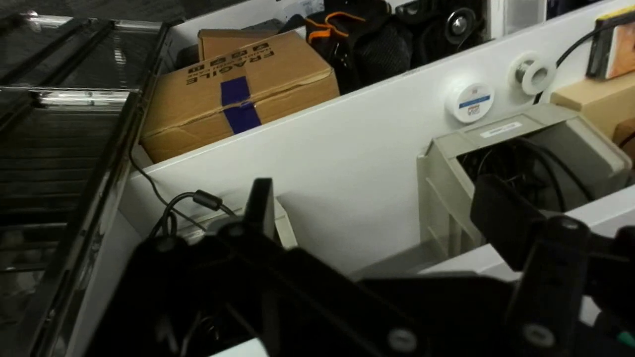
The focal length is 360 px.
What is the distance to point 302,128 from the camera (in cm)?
50.6

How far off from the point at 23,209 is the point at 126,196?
0.13 metres

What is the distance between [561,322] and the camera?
70 millimetres

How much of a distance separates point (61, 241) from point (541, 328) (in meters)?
0.37

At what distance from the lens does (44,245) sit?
0.33 m

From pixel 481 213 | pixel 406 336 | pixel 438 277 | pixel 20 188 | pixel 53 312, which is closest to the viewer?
pixel 406 336

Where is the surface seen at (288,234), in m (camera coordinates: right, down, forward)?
(-0.038, 0.070, 0.463)

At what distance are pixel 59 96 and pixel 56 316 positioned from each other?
44.9cm

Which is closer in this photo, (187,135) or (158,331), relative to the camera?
(158,331)

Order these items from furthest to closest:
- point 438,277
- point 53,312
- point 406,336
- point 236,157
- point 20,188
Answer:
1. point 236,157
2. point 20,188
3. point 53,312
4. point 438,277
5. point 406,336

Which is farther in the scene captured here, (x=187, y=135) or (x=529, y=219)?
(x=187, y=135)

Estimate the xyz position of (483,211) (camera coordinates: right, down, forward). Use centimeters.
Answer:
(6.7, 1.3, 14.8)

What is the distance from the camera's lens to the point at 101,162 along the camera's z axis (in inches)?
16.79

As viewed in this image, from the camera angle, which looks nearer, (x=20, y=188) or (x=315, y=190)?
(x=20, y=188)

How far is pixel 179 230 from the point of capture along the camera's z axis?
0.51 meters

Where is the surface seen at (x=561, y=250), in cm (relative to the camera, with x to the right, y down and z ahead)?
(6.1, 1.8, 9.2)

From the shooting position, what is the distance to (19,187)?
39.9 cm

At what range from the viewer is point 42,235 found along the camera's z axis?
341 millimetres

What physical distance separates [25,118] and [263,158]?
362mm

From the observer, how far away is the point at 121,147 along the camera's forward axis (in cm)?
47.6

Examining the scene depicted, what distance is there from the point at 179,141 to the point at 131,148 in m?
0.07

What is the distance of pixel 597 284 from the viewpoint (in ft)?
0.34

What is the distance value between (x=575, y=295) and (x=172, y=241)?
10.1 centimetres
